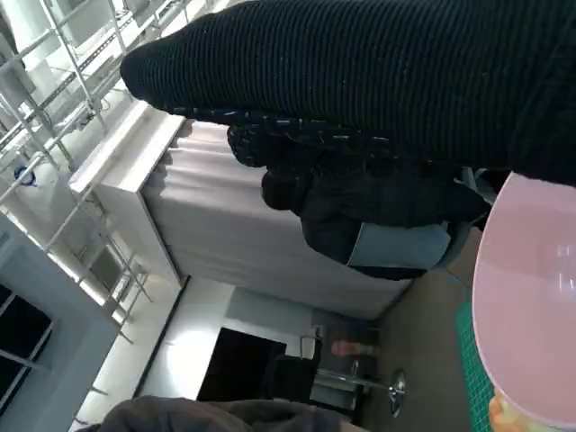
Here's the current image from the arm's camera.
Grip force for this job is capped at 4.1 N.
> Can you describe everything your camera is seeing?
The view is tilted sideways in a large indoor space with pale walls, metal railings or scaffolding, and a dark screen-like rectangle in the background. A black ribbed object fills the top, with more dark shapes and a grey-blue panel behind it. At the right edge are part of a smooth pink bowl, a green textured surface and a bit of something yellow-orange.
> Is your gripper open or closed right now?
Can't tell from this view
> Estimate the camera's range to the surface at (296, 101). Use cm. Round it.
7
> Could you estimate how far the spot at (378, 81) is from the camera (cm)? Round it.
6
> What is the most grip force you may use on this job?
4.1 N
> please estimate depth for the surface at (386, 76)
Use cm. Round it.
6
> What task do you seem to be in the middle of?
It may involve handling the items close to the camera, but the exact task isn't clear.
